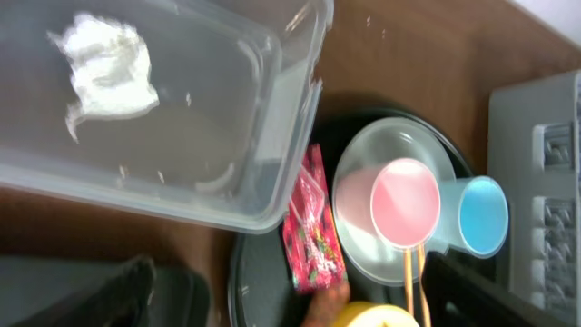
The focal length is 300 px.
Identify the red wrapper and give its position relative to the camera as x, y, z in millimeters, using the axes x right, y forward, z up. (19, 291, -71)
